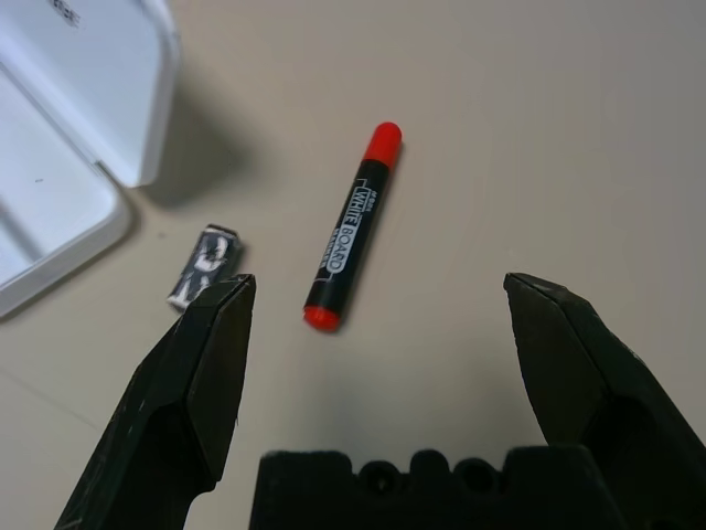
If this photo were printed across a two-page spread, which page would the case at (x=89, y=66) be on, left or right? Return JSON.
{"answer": "left"}
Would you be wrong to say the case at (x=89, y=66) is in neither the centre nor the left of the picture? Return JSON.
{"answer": "yes"}
